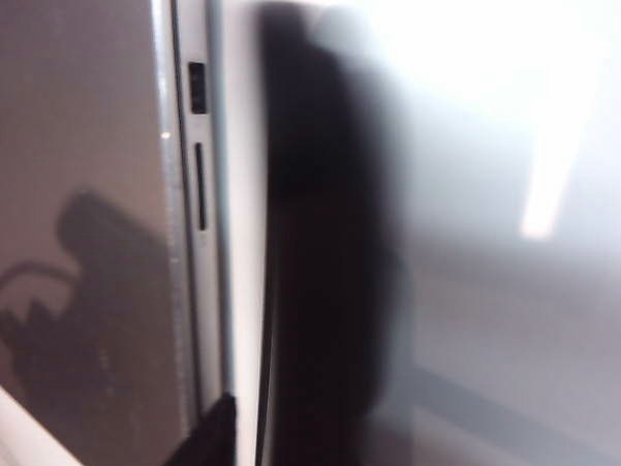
So how far away from us is the spot at 117,337 in this picture (inches)? Format: JSON
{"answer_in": 7.2}

Who's closer to the camera, the spot at 410,176 or the spot at 159,53? Format: JSON
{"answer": "spot at 410,176"}

The spot at 551,434 to the spot at 233,362, how far (inches)? Format: JSON
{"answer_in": 3.8}

Compute the norm of the vector from the spot at 159,53 to the spot at 35,183. Answer in inches. Format: JSON
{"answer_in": 4.3}

How far does the spot at 211,188 lie from the point of view of this shot (inches)? Format: JSON
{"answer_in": 5.6}

Say which is nearer to the lens: the spot at 233,362 or the spot at 35,183. Format: JSON
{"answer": "spot at 233,362"}

What is the distance between the camera and the spot at 551,434 (inches)? Format: JSON
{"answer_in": 4.0}

